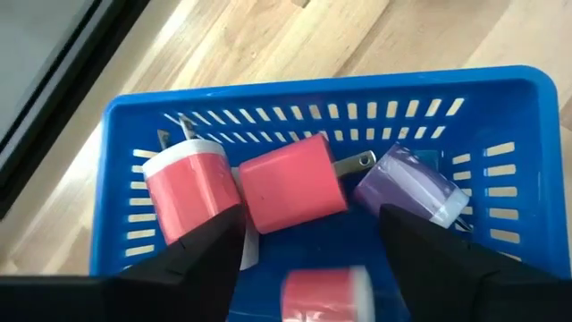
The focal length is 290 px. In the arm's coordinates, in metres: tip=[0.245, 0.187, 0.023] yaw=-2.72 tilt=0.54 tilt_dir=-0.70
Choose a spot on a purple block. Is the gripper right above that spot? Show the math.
Purple block: at (411, 187)
Going straight down, the gripper lands at: (317, 213)
Error right in the picture ≈ 0.036 m
Error up in the picture ≈ 0.010 m
Picture right, in the arm's axes = (cos(yaw), sin(yaw)) = (cos(-2.72), sin(-2.72)) = (-0.912, -0.409)
Picture up, in the arm's axes = (-sin(yaw), cos(yaw)) = (0.409, -0.912)
Move = error right × picture right + error up × picture up = 0.036 × (-0.912, -0.409) + 0.010 × (0.409, -0.912) = (-0.029, -0.024) m
New position = tip + move = (0.245, 0.187) + (-0.029, -0.024) = (0.216, 0.163) m
Distance to move = √((-0.029)² + (-0.024)²) = 0.038 m
Lined up (within 0.02 m)? 0.038 ≥ 0.02, so no
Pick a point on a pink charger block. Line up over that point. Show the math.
Pink charger block: at (290, 182)
Going straight down, the gripper lands at: (317, 213)
Error right in the picture ≈ -0.010 m
Error up in the picture ≈ 0.012 m
Picture right, in the arm's axes = (cos(yaw), sin(yaw)) = (cos(-2.72), sin(-2.72)) = (-0.912, -0.409)
Picture up, in the arm's axes = (-sin(yaw), cos(yaw)) = (0.409, -0.912)
Move = error right × picture right + error up × picture up = -0.010 × (-0.912, -0.409) + 0.012 × (0.409, -0.912) = (0.014, -0.007) m
New position = tip + move = (0.245, 0.187) + (0.014, -0.007) = (0.259, 0.180) m
Distance to move = √(0.014² + (-0.007)²) = 0.016 m
Lined up before the move (within 0.02 m)? 0.016 < 0.02, so yes
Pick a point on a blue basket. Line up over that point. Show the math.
Blue basket: at (500, 106)
Going straight down, the gripper lands at: (317, 213)
Error right in the picture ≈ 0.063 m
Error up in the picture ≈ 0.034 m
Picture right, in the arm's axes = (cos(yaw), sin(yaw)) = (cos(-2.72), sin(-2.72)) = (-0.912, -0.409)
Picture up, in the arm's axes = (-sin(yaw), cos(yaw)) = (0.409, -0.912)
Move = error right × picture right + error up × picture up = 0.063 × (-0.912, -0.409) + 0.034 × (0.409, -0.912) = (-0.044, -0.057) m
New position = tip + move = (0.245, 0.187) + (-0.044, -0.057) = (0.201, 0.130) m
Distance to move = √((-0.044)² + (-0.057)²) = 0.072 m
Lined up before the move (within 0.02 m)? 0.072 ≥ 0.02, so no
